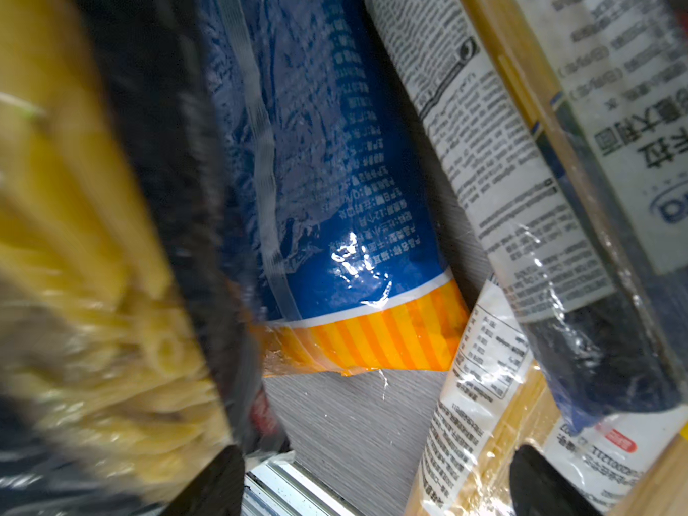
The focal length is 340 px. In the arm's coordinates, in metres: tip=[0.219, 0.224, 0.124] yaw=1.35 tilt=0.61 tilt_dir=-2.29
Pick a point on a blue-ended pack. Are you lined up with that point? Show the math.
Blue-ended pack: pixel (362, 303)
Going straight down, the gripper lands at: (461, 353)
Error right in the image ≈ -0.044 m
Error up in the image ≈ 0.021 m
Image right, in the arm's axes = (cos(yaw), sin(yaw)) = (cos(1.35), sin(1.35)) = (0.219, 0.976)
Image up, in the arm's axes = (-sin(yaw), cos(yaw)) = (-0.976, 0.219)
Move = error right × image right + error up × image up = -0.044 × (0.219, 0.976) + 0.021 × (-0.976, 0.219) = (-0.030, -0.038) m
Goal = tip + move = (0.219, 0.224) + (-0.030, -0.038) = (0.189, 0.186) m
Distance to move = √((-0.030)² + (-0.038)²) = 0.048 m
Lined up (within 0.02 m)? 0.048 ≥ 0.02, so no
